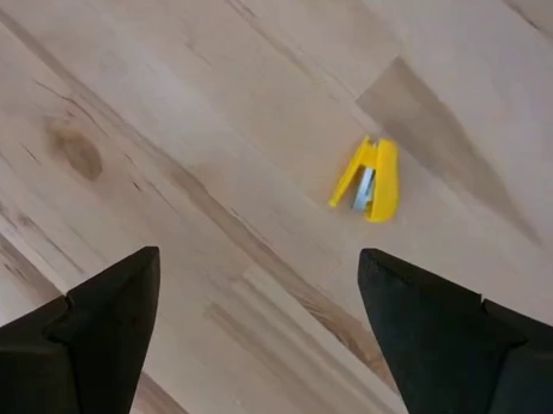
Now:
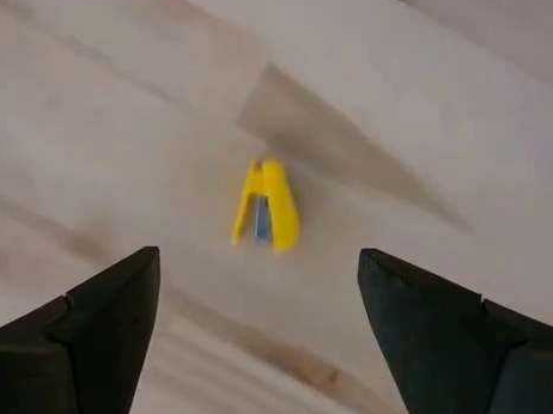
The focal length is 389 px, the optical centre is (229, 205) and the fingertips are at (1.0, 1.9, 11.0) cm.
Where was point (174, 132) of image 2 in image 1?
[297, 95]
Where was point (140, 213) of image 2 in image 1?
[249, 161]
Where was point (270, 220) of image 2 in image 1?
[372, 192]
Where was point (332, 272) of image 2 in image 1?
[411, 252]
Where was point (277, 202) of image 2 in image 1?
[382, 179]
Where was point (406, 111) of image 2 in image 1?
[514, 128]
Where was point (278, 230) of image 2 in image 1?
[377, 203]
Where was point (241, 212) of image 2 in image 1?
[347, 178]
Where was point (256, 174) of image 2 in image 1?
[370, 148]
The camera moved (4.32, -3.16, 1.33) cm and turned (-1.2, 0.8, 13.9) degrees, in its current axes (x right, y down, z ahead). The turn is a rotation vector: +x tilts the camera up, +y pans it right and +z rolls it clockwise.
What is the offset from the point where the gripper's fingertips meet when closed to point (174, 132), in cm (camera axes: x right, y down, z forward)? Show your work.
Same point in image 1: (297, 95)
Lens distortion: small
Without the rotation = (297, 95) rotated by (1.2, -0.8, -13.9) degrees = (262, 74)
Disparity in x = 262 - 174 = 88 px
Pixels from centre = 262 - 229 = 33 px
Depth = (focal length × move right - pixels from centre × move ahead) / disparity = (389 × 4.32 - 33 × 1.33) / 88 = (1680.48 - 43.89) / 88 = 1636.59 / 88 = 18.6 cm
Right of the camera = (x - centre x) × depth / focal length = (174 - 229) × 18.6 / 389 = -2.6 cm
Down from the camera = (y - centre y) × depth / focal length = (132 - 205) × 18.6 / 389 = -3.5 cm
Offset = (right, down, depth) - fingertips = (-2.6, -3.5, 18.6) - (1.0, 1.9, 11.0) = (-3.6, -5.4, 7.6) cm
Between the fingers? no
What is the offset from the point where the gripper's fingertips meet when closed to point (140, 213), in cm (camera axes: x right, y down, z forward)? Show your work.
Same point in image 1: (249, 161)
Lens distortion: small
Without the rotation = (249, 161) rotated by (1.2, -0.8, -13.9) degrees = (231, 150)
Disparity in x = 231 - 140 = 91 px
Pixels from centre = 231 - 229 = 2 px
Depth = (focal length × move right - pixels from centre × move ahead) / disparity = (389 × 4.32 - 2 × 1.33) / 91 = (1680.48 - 2.66) / 91 = 1677.82 / 91 = 18.4 cm
Right of the camera = (x - centre x) × depth / focal length = (140 - 229) × 18.4 / 389 = -4.2 cm
Down from the camera = (y - centre y) × depth / focal length = (213 - 205) × 18.4 / 389 = 0.4 cm
Offset = (right, down, depth) - fingertips = (-4.2, 0.4, 18.4) - (1.0, 1.9, 11.0) = (-5.2, -1.5, 7.4) cm
Between the fingers? no
